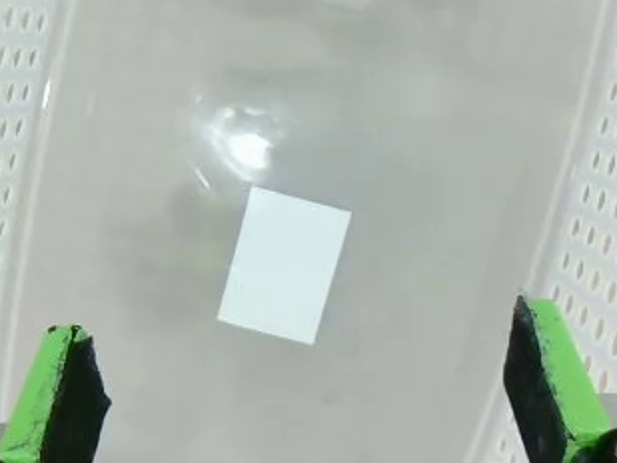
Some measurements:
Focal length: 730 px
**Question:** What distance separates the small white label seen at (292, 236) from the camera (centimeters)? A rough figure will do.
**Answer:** Roughly 25 cm from the viewpoint.

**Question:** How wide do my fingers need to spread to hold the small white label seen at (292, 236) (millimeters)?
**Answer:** It measures about 36 mm.

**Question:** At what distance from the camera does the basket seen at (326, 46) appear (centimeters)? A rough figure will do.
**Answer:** 24 cm, roughly.

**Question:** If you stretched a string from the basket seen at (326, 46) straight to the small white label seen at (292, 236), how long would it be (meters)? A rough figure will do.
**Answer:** About 0.07 m, straight-line.

